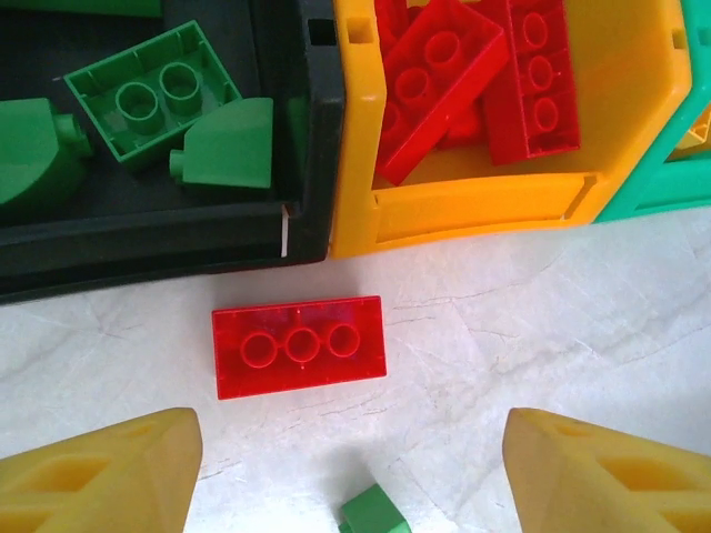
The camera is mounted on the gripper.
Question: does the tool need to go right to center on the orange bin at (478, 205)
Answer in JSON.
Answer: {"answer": true}

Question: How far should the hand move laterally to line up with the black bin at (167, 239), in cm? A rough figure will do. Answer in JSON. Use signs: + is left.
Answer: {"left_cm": 6}

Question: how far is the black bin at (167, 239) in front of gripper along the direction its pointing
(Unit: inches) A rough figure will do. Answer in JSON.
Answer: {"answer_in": 2}

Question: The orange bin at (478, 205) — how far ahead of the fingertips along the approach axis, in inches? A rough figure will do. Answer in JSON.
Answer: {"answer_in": 3}

